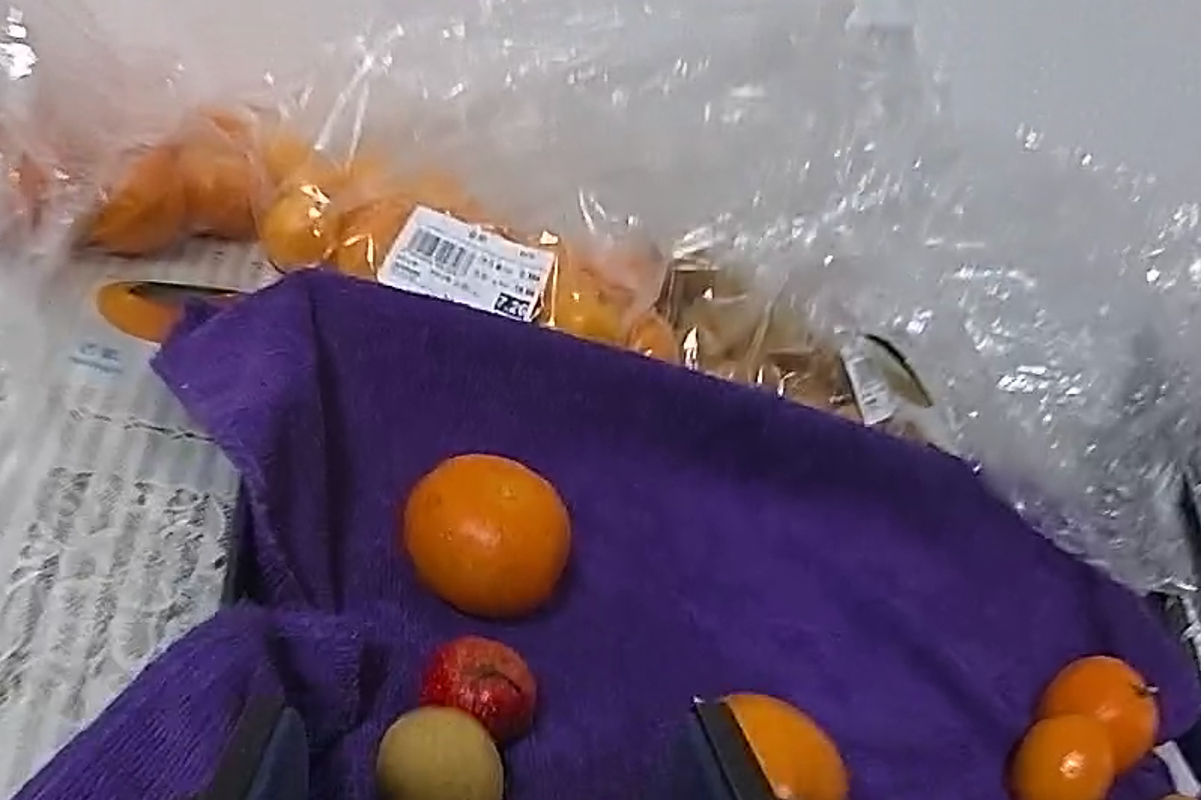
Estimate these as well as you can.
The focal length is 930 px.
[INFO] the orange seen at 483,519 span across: 39 millimetres.
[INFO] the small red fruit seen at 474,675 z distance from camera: 183 millimetres.
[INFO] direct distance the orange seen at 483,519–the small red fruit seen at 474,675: 41 millimetres.
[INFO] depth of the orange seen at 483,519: 210 millimetres.
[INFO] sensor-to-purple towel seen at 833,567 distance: 295 millimetres.
